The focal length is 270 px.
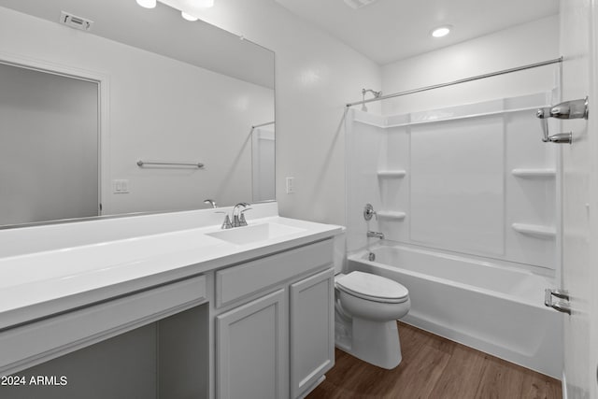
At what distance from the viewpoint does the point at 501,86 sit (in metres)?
2.31

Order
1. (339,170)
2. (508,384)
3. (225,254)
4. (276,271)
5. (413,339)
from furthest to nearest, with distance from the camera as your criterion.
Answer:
(339,170) → (413,339) → (508,384) → (276,271) → (225,254)

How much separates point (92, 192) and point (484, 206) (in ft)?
8.98

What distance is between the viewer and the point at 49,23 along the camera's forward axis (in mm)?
1065

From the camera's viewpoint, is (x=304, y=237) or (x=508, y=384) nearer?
(x=304, y=237)

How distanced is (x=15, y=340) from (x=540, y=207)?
2.89 meters

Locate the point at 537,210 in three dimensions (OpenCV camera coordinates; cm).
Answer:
(183, 9, 210)

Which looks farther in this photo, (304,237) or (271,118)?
(271,118)

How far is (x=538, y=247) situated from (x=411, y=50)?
2.02 m

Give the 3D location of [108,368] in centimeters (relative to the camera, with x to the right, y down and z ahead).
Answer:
(-85, 76, 123)

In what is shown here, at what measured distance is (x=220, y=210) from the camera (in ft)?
5.22

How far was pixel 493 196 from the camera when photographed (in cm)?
229

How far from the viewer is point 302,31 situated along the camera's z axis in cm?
206

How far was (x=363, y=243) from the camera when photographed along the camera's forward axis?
267 cm

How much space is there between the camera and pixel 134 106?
1271 millimetres

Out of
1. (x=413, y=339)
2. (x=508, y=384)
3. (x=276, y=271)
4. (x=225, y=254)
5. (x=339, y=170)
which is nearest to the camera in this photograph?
(x=225, y=254)

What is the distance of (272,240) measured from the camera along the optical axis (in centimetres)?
120

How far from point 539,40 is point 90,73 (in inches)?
118

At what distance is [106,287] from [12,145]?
745mm

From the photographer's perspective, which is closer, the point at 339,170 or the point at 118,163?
the point at 118,163

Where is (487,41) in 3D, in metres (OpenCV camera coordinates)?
(1.63, -1.36, 2.36)

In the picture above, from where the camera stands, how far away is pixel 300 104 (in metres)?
2.05

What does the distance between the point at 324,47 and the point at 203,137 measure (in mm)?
1394
